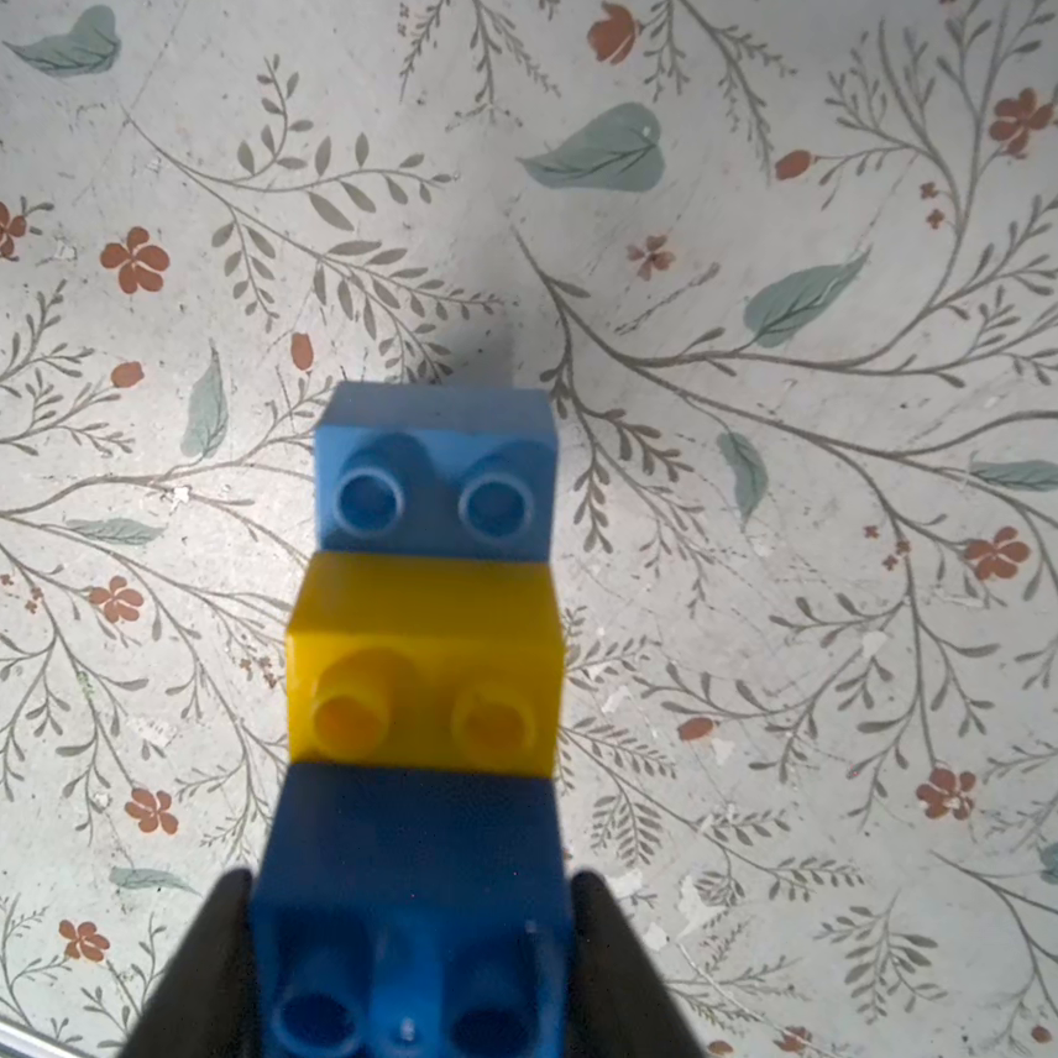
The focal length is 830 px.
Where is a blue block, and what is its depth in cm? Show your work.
Pixel: (409, 905)
Edges: (257, 963), (565, 985)
Span in the image = sqrt((565 - 257)**2 + (985 - 963)**2) = 309 px
Physical span ~ 2.9 cm
Distance = focal length * physical span / span in the image = 830 * 2.9 / 309 = 7.8 cm
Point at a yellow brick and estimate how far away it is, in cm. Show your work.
Pixel: (425, 642)
Edges: (286, 655), (563, 671)
Span in the image = sqrt((563 - 286)**2 + (671 - 655)**2) = 277 px
Physical span ~ 3.1 cm
Distance = focal length * physical span / span in the image = 830 * 3.1 / 277 = 9.3 cm
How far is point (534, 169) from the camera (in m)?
0.205
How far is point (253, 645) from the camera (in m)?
0.253
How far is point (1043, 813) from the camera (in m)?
0.255
